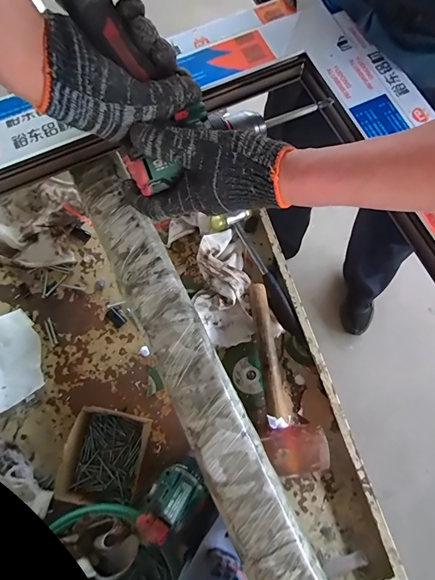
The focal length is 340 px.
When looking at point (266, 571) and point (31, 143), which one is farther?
point (31, 143)

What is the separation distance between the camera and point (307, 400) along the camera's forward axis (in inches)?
21.61

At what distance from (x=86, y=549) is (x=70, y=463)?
112mm

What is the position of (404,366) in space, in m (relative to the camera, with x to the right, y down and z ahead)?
(0.629, 0.257, 1.155)

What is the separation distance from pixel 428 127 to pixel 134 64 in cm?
23.4

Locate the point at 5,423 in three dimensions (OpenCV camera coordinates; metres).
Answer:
(-0.342, 0.215, 0.553)

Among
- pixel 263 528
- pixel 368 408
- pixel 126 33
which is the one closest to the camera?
pixel 126 33

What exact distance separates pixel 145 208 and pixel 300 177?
0.147 m

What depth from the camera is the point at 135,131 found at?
0.918 ft

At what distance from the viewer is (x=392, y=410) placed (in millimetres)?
1135

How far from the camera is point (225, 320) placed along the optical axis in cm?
58.7

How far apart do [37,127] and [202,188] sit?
184mm

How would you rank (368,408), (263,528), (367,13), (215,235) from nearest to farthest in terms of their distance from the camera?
(263,528) → (367,13) → (215,235) → (368,408)

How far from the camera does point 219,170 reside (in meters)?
0.284

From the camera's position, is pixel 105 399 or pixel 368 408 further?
pixel 368 408

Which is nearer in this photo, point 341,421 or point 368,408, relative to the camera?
point 341,421

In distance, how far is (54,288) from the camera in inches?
23.89

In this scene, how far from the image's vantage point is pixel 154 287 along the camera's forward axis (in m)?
0.362

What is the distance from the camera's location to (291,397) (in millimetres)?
555

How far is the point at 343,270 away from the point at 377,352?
304 millimetres

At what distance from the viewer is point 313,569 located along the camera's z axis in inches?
11.89

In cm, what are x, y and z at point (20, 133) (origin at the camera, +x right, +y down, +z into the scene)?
(-19.3, -15.3, 33.6)

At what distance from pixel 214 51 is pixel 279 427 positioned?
1.565ft
